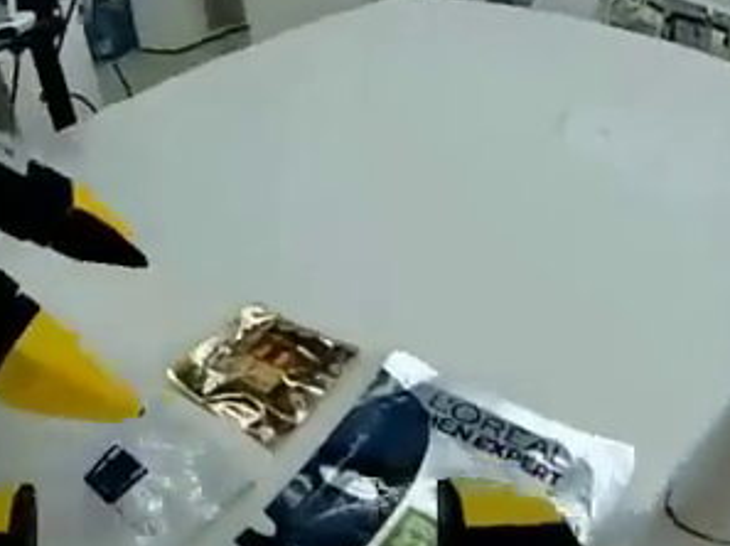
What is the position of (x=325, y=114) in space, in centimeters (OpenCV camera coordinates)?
(-3.2, -14.3, 45.3)

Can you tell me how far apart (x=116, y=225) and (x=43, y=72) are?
0.527 meters

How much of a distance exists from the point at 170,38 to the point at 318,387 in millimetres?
3664

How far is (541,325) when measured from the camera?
0.816 feet

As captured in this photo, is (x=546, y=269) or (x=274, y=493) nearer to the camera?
(x=274, y=493)

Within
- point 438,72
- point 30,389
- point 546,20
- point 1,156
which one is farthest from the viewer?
point 546,20

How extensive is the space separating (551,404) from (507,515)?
5.03 inches

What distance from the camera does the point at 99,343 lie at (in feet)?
0.771

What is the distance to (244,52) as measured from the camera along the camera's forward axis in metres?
0.639

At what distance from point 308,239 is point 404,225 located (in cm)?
5.9

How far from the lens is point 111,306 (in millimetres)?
256

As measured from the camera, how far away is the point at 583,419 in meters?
0.206

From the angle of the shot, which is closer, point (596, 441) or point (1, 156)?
point (1, 156)

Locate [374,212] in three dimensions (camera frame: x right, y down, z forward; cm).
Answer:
(0.7, -3.8, 32.6)

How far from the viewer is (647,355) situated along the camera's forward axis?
231 mm

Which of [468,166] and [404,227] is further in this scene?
[468,166]

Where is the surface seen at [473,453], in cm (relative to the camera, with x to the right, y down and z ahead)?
(4.5, 6.9, 19.1)

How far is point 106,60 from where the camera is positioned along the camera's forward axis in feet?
10.594

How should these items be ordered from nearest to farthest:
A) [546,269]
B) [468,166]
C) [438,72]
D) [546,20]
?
[546,269], [468,166], [438,72], [546,20]

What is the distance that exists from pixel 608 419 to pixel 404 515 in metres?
0.101

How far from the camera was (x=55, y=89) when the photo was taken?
56.7cm

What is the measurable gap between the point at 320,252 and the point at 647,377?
0.626 feet

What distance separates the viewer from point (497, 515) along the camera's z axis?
0.316 ft
